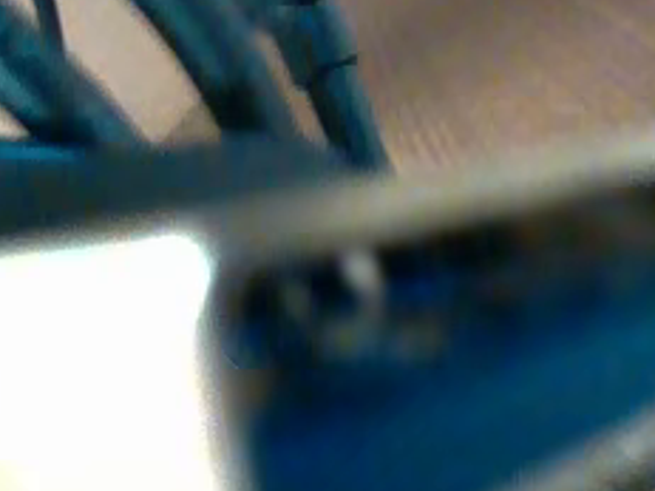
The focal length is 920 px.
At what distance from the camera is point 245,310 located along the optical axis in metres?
0.069

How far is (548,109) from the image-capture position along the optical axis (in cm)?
56.8

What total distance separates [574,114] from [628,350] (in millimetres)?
496

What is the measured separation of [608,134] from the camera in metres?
0.523

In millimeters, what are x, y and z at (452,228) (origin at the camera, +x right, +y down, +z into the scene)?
(10, -1, 75)

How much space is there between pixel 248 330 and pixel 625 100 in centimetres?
49.7

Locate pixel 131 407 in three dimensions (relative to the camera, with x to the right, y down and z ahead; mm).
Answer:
(-16, 13, 74)

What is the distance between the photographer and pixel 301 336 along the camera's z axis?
71 millimetres

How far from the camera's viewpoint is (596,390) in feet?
0.250

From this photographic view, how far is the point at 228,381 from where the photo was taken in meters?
0.069

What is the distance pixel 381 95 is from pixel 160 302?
2.107ft

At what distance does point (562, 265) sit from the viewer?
0.077m

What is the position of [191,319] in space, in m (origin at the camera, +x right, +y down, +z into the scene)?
(-0.010, 0.006, 0.069)

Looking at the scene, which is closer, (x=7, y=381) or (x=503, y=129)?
(x=7, y=381)

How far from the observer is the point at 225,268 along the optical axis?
6.9 centimetres

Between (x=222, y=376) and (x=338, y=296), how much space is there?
11 millimetres

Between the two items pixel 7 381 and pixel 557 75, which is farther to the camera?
pixel 557 75

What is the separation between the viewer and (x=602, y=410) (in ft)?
0.250
